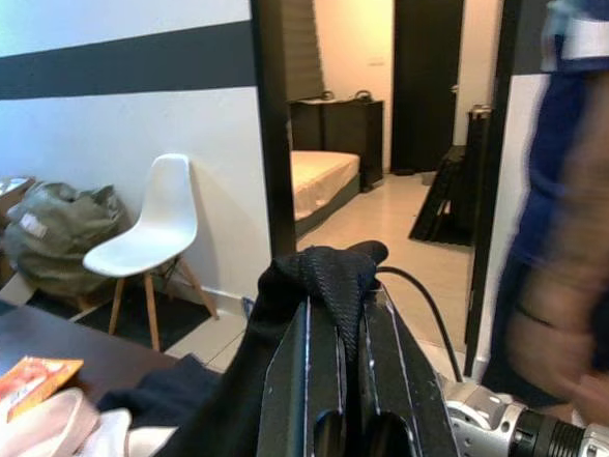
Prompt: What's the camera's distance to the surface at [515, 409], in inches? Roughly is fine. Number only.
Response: 13

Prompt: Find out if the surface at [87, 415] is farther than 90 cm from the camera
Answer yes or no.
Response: No

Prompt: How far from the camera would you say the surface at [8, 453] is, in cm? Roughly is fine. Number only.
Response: 43

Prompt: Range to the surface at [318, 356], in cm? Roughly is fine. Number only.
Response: 7

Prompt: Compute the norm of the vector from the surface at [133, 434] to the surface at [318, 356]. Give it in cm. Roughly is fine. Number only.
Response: 43

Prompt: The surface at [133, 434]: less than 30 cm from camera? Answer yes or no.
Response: No

